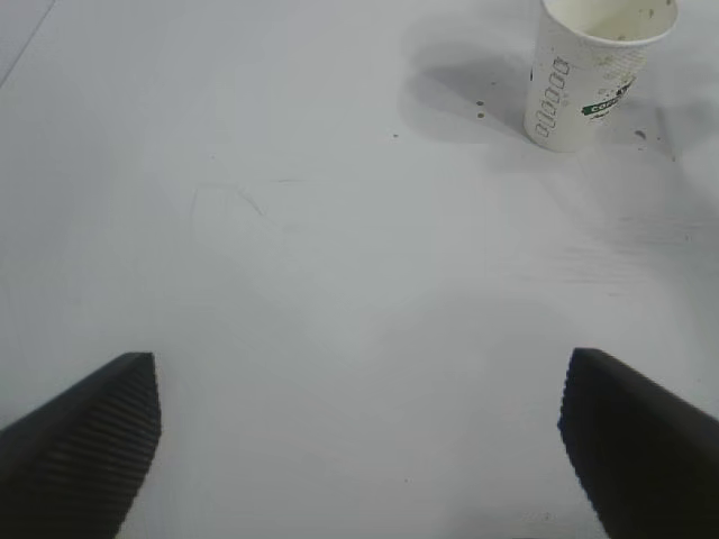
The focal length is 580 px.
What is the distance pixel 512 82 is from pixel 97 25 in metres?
0.387

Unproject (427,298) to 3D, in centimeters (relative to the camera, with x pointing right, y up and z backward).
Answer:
(4.0, -2.8, -37.7)

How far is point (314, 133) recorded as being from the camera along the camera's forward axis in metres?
0.461

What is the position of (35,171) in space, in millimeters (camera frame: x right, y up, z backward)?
(-256, 65, -452)

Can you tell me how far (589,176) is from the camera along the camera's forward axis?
426 millimetres

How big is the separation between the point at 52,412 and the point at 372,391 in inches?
10.42

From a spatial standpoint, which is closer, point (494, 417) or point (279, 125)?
point (494, 417)

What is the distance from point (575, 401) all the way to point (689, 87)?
44.4cm

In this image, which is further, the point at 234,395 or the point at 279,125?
the point at 279,125

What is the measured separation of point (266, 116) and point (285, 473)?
0.281 metres

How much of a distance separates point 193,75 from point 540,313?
351 mm

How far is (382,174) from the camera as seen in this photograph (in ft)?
1.426

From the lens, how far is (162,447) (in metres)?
0.334

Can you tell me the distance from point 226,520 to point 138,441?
22.7cm

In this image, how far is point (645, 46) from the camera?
0.342m

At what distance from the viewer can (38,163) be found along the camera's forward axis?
1.501ft

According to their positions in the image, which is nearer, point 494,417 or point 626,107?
point 494,417

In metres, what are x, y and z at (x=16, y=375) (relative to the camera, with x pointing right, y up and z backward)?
(-0.217, -0.075, -0.363)

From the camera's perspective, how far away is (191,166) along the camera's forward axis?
44.7 centimetres

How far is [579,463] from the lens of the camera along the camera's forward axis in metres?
0.117

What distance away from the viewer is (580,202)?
41.4 centimetres
